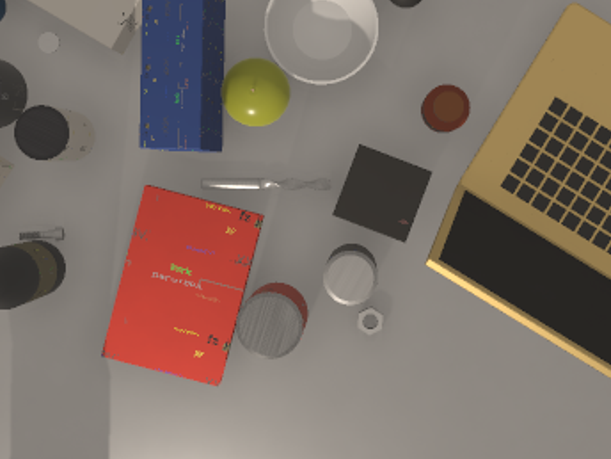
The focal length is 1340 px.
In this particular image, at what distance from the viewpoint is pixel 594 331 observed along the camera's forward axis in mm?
1271

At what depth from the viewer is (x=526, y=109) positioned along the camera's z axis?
4.613 feet

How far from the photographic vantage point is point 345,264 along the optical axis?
1.299 metres

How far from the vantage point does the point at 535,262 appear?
4.390 ft

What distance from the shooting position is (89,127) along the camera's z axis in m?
1.413

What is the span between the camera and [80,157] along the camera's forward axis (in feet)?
4.668

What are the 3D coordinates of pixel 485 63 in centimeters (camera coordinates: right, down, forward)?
(19.1, -17.6, 141.8)

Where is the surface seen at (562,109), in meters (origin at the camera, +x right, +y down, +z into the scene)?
(0.270, -0.126, 1.403)

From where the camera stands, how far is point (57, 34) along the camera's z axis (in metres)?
1.436

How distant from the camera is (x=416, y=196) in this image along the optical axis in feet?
4.028

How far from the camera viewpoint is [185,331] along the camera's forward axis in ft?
4.663
